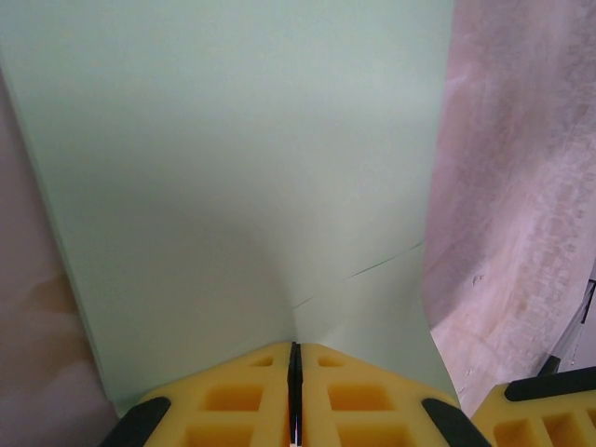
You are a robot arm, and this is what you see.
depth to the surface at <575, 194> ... 29.2 centimetres
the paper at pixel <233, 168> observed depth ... 6.8 centimetres
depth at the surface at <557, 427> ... 10.0 centimetres
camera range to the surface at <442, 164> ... 12.5 centimetres
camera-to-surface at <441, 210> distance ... 13.4 centimetres
